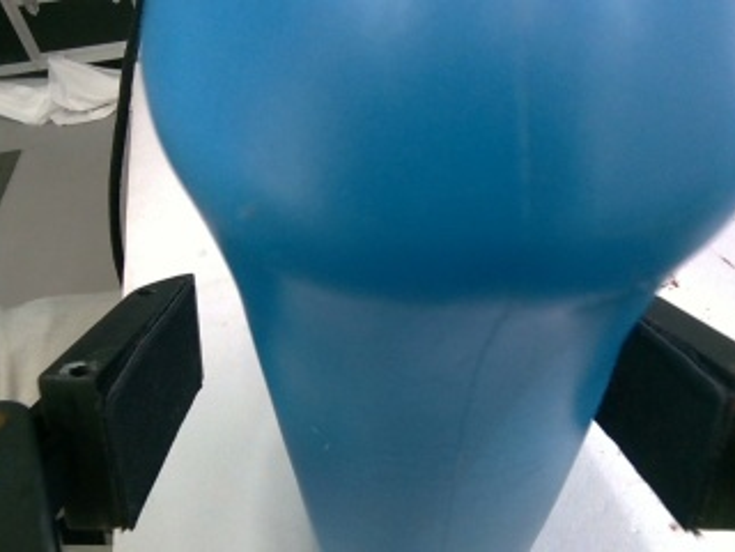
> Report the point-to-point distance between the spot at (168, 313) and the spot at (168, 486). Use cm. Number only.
12.0
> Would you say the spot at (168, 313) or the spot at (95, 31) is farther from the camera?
spot at (95, 31)
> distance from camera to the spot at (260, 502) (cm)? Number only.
16.9
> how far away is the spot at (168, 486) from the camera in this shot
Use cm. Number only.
17.3
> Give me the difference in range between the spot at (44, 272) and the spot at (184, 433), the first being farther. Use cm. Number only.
95.3
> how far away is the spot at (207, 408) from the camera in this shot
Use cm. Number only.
19.3
